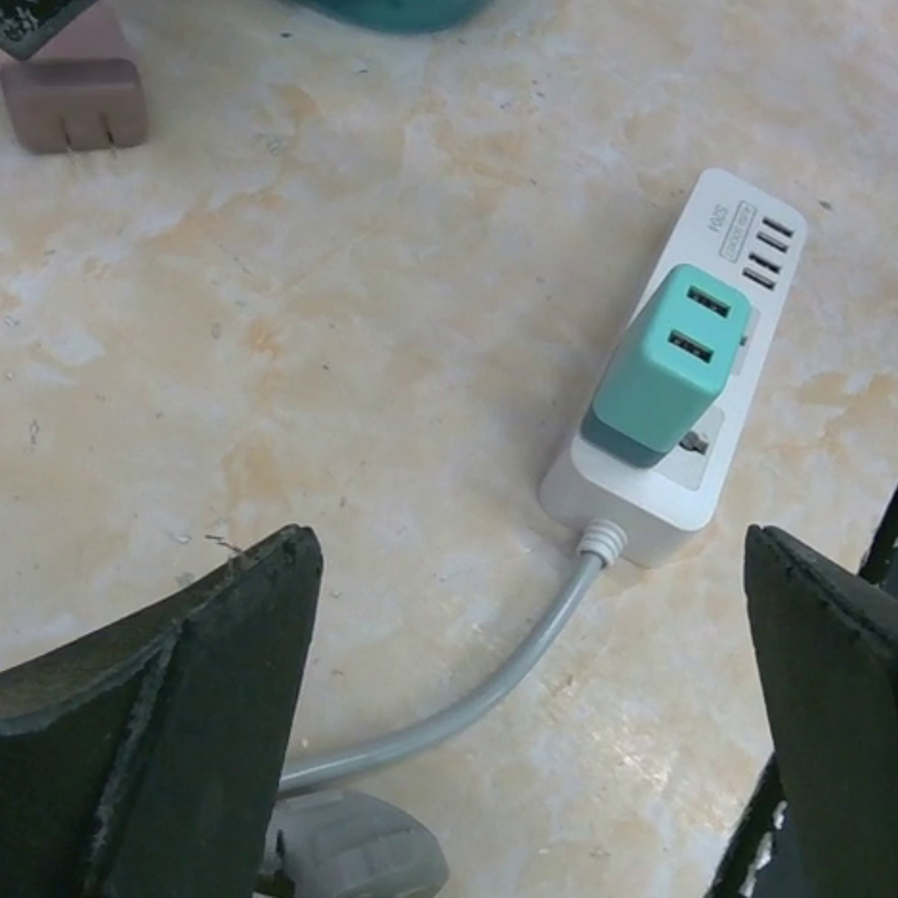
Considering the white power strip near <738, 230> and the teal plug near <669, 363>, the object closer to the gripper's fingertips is the teal plug.
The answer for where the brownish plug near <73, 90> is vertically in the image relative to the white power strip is up.
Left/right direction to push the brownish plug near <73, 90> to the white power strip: right.
